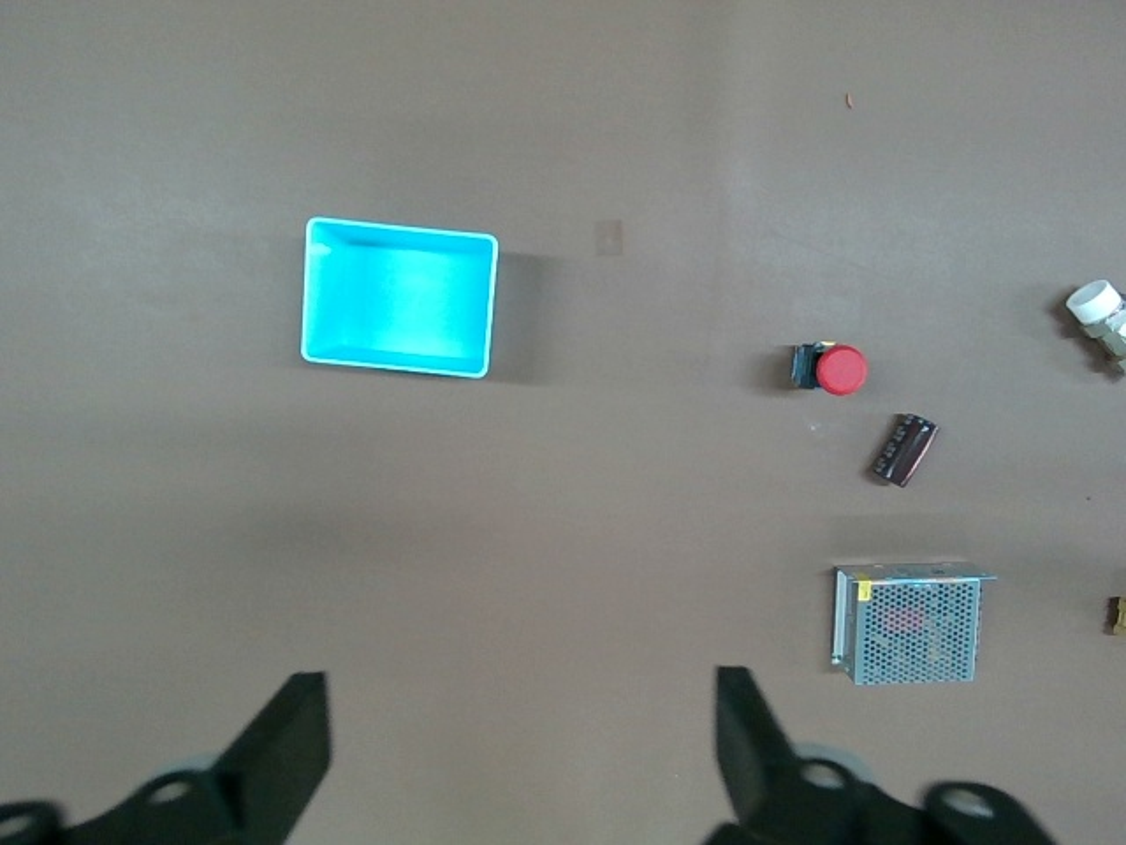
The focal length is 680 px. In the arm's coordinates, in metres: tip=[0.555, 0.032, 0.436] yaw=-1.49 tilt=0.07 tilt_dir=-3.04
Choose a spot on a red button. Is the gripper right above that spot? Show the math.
Red button: pixel (840, 370)
Going straight down, the gripper lands at: (556, 421)
Gap right in the image ~ 0.220 m
Gap up in the image ~ 0.046 m
Image right, in the arm's axes = (cos(yaw), sin(yaw)) = (cos(-1.49), sin(-1.49)) = (0.081, -0.997)
Image up, in the arm's axes = (-sin(yaw), cos(yaw)) = (0.997, 0.081)
Move = gap right * image right + gap up * image up = 0.220 * (0.081, -0.997) + 0.046 * (0.997, 0.081) = (0.064, -0.216) m
Target = tip + move = (0.555, 0.032) + (0.064, -0.216) = (0.619, -0.184) m
Length of the move = sqrt(0.064**2 + (-0.216)**2) = 0.225 m
Lined up (within 0.02 m)? 0.225 >= 0.02, so no
